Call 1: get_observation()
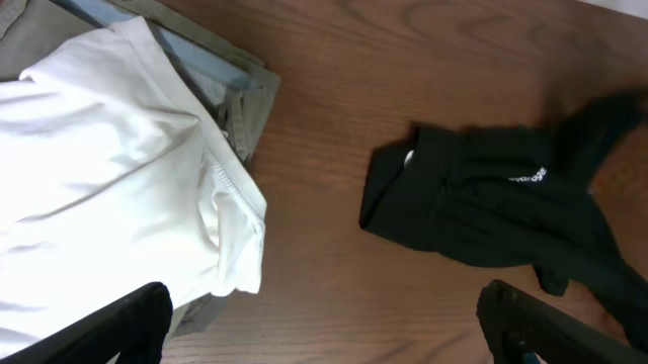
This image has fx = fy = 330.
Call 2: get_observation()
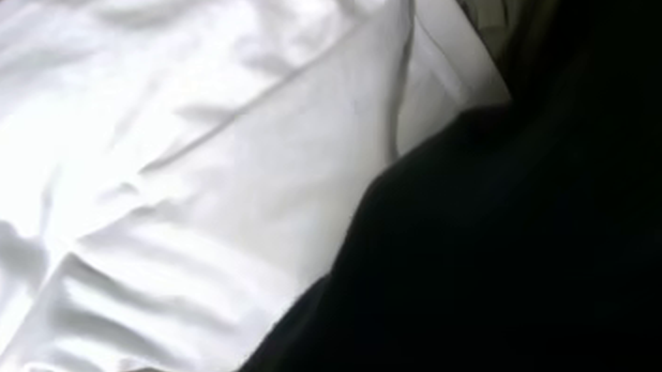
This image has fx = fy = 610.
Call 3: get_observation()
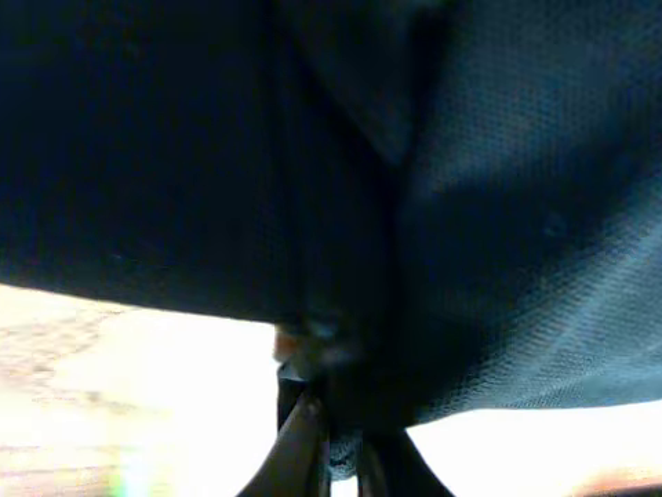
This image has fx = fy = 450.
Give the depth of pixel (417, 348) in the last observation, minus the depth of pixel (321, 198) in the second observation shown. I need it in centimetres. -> -12.6 centimetres
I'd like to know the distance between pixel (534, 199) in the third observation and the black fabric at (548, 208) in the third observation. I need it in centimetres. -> 0.3 centimetres
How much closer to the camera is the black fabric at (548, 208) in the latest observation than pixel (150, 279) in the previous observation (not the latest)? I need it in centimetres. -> 17.1 centimetres
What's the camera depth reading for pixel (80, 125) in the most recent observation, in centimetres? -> 6.7 centimetres
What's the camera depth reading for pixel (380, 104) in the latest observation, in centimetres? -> 7.3 centimetres
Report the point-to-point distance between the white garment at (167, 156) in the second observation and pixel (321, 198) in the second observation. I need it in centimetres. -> 7.1 centimetres
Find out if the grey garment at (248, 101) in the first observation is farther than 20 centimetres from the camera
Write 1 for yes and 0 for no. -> 1
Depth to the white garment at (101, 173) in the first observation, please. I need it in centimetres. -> 22.7 centimetres
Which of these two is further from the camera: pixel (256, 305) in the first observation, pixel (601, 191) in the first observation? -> pixel (601, 191) in the first observation
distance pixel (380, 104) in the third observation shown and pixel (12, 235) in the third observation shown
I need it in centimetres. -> 6.5 centimetres
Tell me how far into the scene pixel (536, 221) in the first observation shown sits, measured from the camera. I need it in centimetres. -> 45.5 centimetres
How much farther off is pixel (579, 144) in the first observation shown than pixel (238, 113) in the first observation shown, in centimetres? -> 18.6 centimetres
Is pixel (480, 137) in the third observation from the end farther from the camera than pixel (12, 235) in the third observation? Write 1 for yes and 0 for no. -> 1
